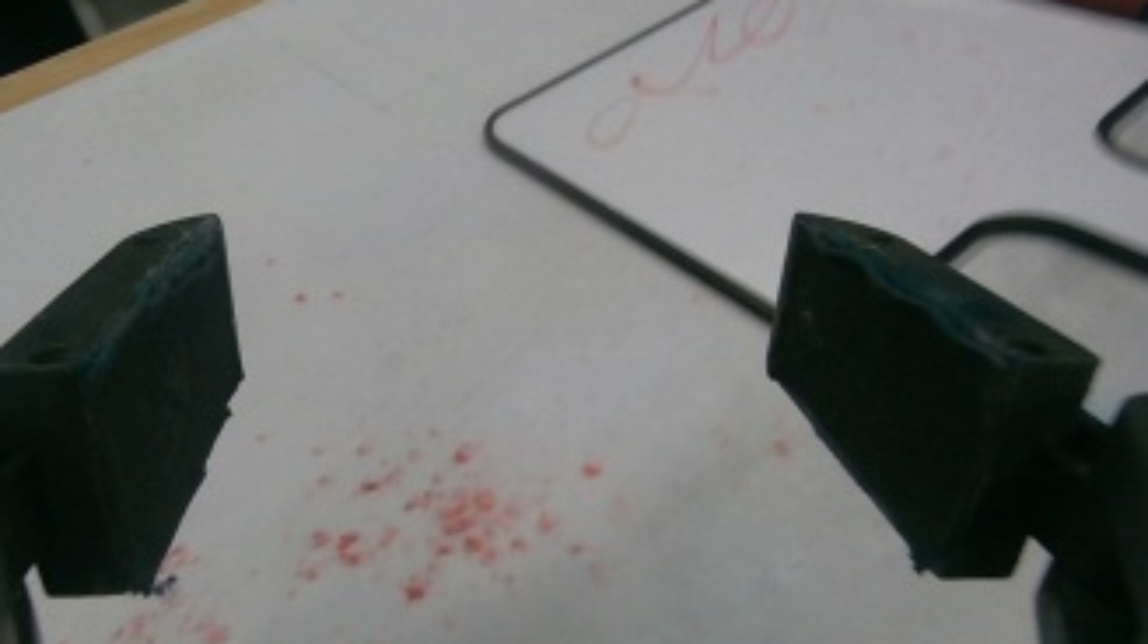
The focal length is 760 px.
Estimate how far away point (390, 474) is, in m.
0.191
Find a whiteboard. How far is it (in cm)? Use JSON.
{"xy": [890, 99], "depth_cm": 26.5}
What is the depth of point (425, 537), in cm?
17.8
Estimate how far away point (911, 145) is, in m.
0.246
